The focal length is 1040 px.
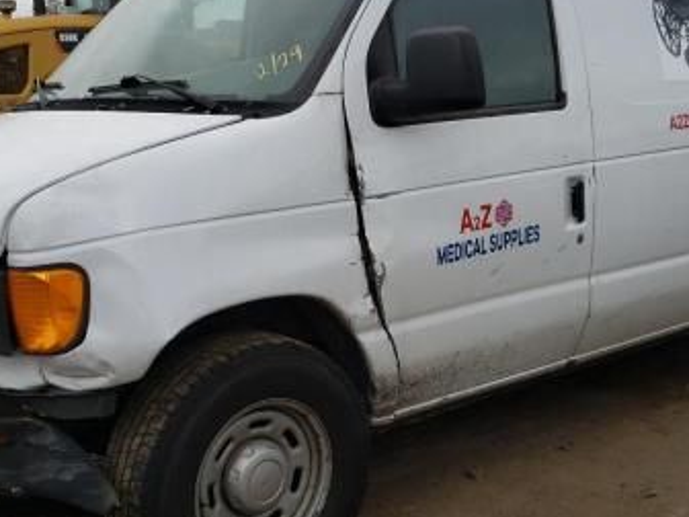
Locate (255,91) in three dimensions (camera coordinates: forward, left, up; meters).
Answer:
(3.29, 0.28, 0.53)

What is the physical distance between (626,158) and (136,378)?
2.16 metres

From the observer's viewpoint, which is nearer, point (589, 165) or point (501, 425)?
point (589, 165)

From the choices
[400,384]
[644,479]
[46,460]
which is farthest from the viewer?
[644,479]

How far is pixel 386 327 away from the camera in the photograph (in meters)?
3.37

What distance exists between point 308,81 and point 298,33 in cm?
26

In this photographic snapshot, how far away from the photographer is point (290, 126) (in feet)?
10.2

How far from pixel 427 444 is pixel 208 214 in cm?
206

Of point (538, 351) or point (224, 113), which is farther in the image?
point (538, 351)

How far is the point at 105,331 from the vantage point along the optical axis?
2.74 metres

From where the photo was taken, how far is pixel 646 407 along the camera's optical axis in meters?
5.02

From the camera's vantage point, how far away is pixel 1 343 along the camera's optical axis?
2754mm

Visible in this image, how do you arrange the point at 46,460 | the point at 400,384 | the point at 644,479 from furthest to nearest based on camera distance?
the point at 644,479 > the point at 400,384 > the point at 46,460

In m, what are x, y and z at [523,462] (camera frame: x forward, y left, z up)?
(4.34, -0.75, -0.86)

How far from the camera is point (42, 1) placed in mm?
11355

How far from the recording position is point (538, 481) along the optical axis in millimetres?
4145

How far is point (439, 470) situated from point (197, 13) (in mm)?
2048

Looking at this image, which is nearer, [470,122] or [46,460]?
[46,460]

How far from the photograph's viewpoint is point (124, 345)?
277 cm

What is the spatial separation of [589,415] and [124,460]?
106 inches

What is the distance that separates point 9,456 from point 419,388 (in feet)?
4.49

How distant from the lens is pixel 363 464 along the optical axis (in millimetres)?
3323

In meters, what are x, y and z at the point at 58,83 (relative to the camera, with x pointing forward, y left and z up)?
(3.99, 1.08, 0.66)
